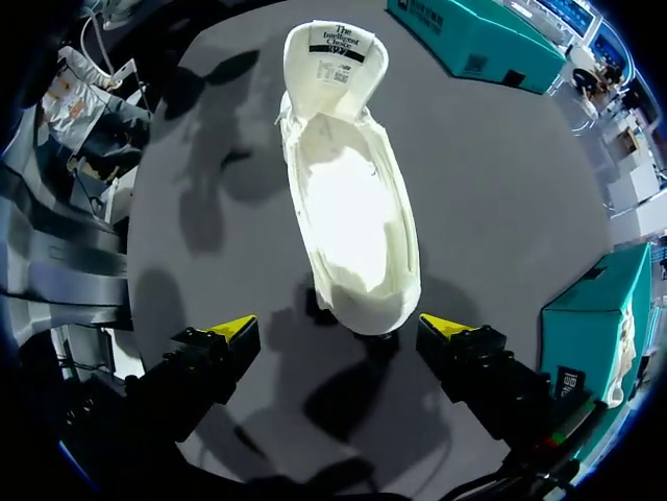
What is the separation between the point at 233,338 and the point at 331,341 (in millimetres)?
150

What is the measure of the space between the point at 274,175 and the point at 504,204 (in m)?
0.295

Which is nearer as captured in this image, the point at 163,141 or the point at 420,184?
the point at 420,184

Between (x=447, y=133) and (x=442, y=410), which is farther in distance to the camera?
(x=447, y=133)

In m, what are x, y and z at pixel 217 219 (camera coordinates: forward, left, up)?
(0.245, 0.150, 0.025)

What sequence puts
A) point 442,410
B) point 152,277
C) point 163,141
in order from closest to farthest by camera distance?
point 442,410 < point 152,277 < point 163,141

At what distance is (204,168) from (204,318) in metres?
0.204

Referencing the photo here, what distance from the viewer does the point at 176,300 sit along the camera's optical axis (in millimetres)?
228

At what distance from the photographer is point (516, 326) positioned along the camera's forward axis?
19.5cm

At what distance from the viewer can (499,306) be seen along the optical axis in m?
0.203

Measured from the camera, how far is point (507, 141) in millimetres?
243

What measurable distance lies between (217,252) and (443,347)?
0.819 ft

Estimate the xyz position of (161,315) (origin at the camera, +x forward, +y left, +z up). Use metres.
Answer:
(0.225, 0.251, -0.107)

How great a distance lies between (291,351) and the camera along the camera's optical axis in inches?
8.31

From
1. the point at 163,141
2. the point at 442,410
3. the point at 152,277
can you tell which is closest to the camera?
the point at 442,410

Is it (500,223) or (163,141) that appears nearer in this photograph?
(500,223)

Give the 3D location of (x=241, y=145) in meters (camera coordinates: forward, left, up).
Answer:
(0.265, 0.134, 0.130)

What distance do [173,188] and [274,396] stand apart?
31.9 cm

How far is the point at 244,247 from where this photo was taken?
0.236 metres

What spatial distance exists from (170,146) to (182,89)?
0.631ft

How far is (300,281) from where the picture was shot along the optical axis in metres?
0.225

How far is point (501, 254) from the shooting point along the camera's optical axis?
8.45 inches

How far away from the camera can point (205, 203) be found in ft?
0.825
